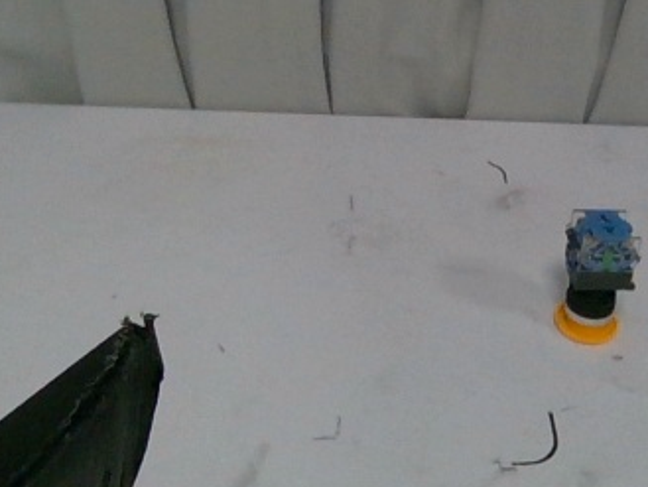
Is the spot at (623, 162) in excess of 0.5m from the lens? yes
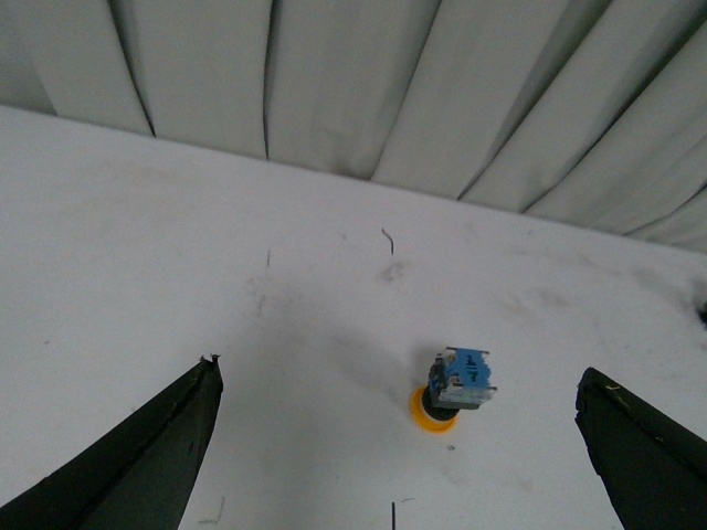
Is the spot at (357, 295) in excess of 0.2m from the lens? yes
